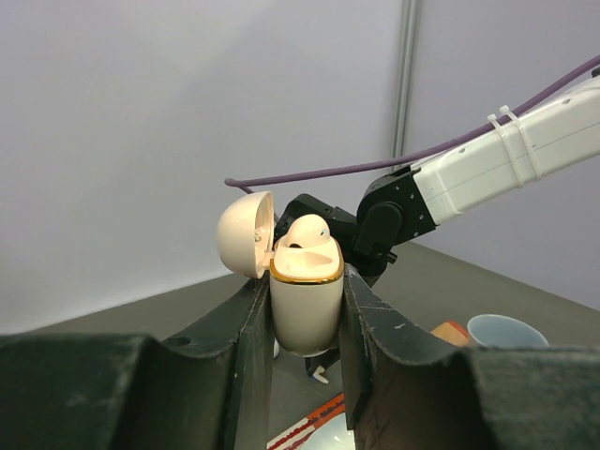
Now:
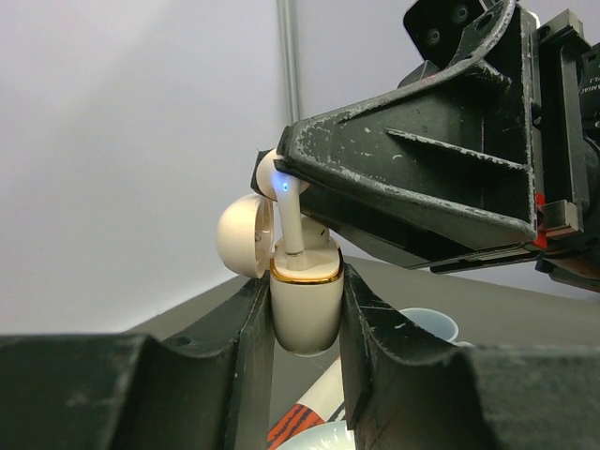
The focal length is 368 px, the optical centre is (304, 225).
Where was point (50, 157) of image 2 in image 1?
[176, 113]
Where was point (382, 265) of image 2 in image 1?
[470, 266]
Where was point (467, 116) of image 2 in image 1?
moved
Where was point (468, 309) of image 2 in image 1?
[562, 332]
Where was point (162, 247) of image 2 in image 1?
hidden
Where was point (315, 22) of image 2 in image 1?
[443, 0]
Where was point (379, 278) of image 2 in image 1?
[464, 279]
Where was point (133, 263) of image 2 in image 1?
hidden
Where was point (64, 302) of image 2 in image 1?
[169, 242]
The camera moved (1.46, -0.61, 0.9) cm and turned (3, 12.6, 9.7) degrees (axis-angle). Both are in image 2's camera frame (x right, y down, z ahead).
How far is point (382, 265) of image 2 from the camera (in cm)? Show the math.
Match in image 1: (470, 266)
Lens distortion: small
Corrected for the turn = (470, 266) rotated by (-3, -12.6, -9.7) degrees = (387, 262)
Parallax in x = 387 - 382 = 5 px, too small to triangulate
Depth ≈ 88.2 cm
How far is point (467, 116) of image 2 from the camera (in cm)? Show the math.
Match in image 1: it moved, so can't triangulate
Depth ≈ 13.0 cm
